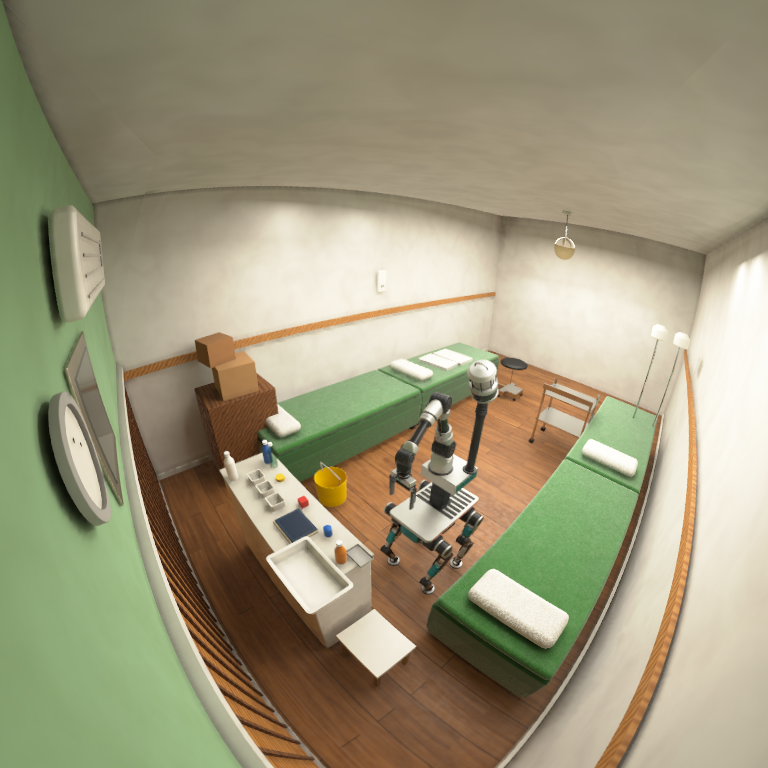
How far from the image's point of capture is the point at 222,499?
9.712 feet

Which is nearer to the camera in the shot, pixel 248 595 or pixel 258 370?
pixel 248 595

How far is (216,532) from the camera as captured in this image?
8.455ft

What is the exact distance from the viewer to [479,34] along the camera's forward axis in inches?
17.93

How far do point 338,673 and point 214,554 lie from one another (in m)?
1.441

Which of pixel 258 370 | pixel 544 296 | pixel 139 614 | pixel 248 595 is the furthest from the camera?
pixel 544 296

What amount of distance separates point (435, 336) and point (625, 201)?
3.927 meters

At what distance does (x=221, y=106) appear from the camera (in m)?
0.838

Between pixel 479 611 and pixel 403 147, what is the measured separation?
8.848ft

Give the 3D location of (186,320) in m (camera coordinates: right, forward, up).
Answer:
(-1.931, 2.871, 0.621)

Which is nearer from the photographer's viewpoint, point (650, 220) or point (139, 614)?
point (139, 614)

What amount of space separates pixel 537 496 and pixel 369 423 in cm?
188.6

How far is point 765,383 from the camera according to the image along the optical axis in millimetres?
769

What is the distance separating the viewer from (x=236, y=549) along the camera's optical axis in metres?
2.444

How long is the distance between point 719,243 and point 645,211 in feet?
4.073

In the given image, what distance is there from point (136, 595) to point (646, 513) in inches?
155.82

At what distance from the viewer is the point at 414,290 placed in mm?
4941

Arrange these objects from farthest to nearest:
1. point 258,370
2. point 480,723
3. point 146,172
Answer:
1. point 258,370
2. point 146,172
3. point 480,723

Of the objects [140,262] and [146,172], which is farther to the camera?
[140,262]

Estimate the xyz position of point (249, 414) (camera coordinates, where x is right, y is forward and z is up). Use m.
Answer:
(-1.274, 3.015, -0.289)

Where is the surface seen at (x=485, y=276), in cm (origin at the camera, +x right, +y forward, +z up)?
(198.4, 616.4, 210.1)

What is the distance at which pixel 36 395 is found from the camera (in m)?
0.443

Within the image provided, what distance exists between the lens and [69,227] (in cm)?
59.0
